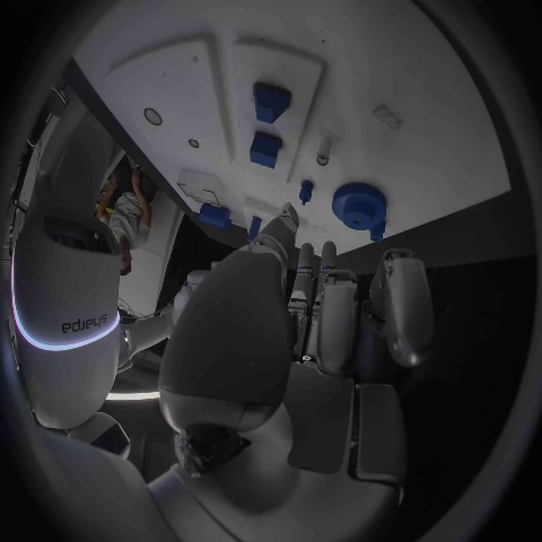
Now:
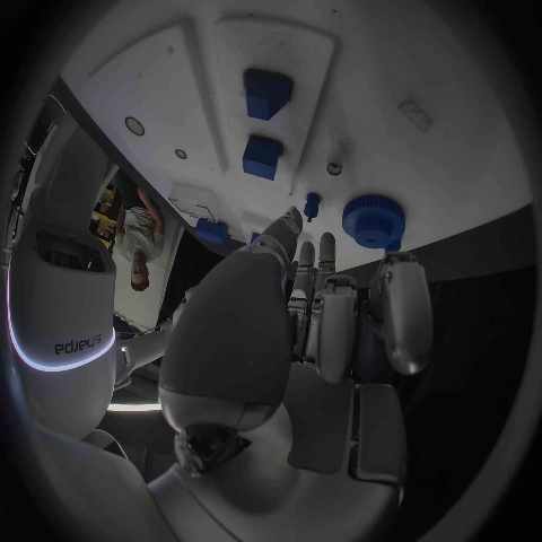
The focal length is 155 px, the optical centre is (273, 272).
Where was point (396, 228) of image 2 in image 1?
[379, 212]
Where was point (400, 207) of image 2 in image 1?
[381, 193]
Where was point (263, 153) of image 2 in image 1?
[266, 146]
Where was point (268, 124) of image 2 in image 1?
[271, 125]
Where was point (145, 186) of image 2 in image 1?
[151, 172]
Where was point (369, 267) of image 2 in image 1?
[360, 251]
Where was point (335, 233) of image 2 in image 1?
[327, 216]
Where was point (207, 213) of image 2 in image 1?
[212, 198]
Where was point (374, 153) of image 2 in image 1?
[356, 148]
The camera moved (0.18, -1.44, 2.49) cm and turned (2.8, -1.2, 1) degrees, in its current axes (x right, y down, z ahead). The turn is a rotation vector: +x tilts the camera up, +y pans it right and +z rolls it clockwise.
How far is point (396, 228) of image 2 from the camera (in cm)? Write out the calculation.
Same point in image 1: (379, 212)
Lens distortion: too large to triangulate
Depth by eye ≈ 11.3 cm
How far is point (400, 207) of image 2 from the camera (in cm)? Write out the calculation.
Same point in image 1: (381, 193)
Lens distortion: too large to triangulate
Depth by eye ≈ 10.2 cm
